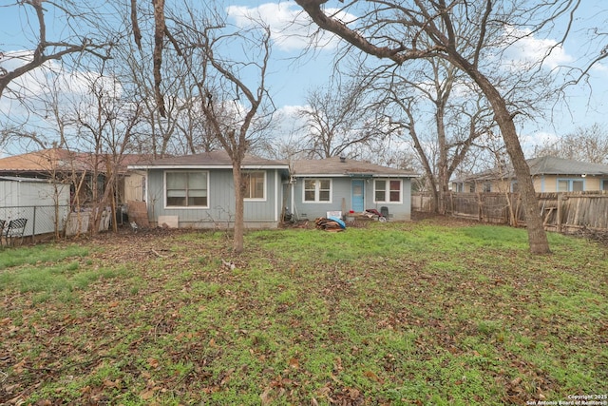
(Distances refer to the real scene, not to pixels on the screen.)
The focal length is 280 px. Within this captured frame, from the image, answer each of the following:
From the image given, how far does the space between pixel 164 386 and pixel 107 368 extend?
667 millimetres

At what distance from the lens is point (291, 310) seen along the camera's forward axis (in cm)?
382

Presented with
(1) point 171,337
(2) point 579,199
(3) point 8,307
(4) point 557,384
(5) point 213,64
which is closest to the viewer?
(4) point 557,384

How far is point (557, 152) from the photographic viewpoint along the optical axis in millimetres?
26734

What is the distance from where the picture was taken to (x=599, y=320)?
11.3 ft

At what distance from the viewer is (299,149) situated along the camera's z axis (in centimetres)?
2919

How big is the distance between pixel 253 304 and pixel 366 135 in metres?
16.7

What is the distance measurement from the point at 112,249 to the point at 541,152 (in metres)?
32.3

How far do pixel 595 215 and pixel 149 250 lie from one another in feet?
45.1

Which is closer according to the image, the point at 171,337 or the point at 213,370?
the point at 213,370

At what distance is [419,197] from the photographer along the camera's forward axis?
2428 centimetres

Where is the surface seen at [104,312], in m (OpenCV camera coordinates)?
(-2.68, 1.46, 3.78)

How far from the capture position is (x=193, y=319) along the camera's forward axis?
11.7 feet

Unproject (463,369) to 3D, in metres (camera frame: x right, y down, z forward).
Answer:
(1.45, 1.52, 2.57)

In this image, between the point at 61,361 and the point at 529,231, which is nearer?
the point at 61,361

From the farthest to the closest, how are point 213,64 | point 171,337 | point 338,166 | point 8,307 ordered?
point 338,166
point 213,64
point 8,307
point 171,337

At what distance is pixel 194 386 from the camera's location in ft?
7.81

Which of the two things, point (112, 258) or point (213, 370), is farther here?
point (112, 258)

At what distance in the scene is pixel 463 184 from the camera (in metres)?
25.6

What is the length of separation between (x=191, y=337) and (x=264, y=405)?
4.44 ft

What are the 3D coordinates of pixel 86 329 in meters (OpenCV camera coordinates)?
(-2.56, 1.49, 3.32)

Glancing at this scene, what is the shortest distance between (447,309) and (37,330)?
5.10 metres

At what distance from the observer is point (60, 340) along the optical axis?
3.08 meters
